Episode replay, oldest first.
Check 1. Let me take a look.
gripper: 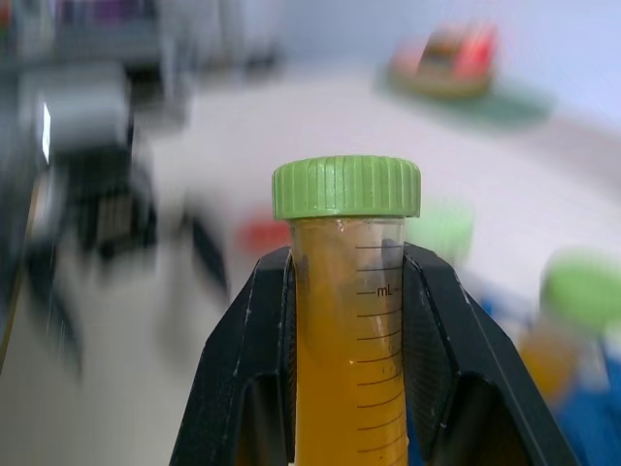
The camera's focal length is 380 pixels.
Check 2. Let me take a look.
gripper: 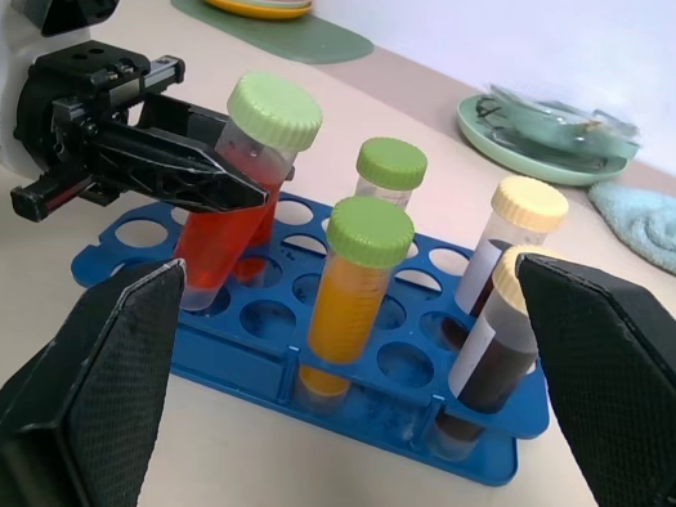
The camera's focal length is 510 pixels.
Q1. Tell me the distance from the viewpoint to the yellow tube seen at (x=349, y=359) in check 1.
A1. 8.4 centimetres

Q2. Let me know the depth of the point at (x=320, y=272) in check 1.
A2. 8.4 centimetres

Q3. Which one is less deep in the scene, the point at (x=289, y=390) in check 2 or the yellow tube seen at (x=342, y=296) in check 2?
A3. The yellow tube seen at (x=342, y=296) in check 2

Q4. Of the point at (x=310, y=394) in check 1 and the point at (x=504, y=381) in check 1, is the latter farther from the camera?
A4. No

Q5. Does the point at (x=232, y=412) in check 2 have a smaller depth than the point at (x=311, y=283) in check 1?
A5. No

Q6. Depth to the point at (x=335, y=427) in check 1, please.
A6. 8.6 centimetres

